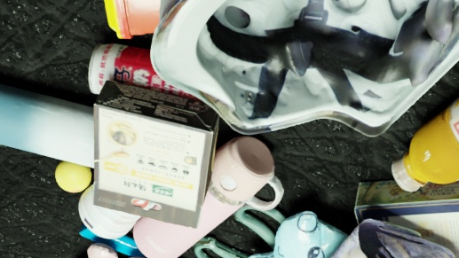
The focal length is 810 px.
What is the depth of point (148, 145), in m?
0.769
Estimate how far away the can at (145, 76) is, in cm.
79.3
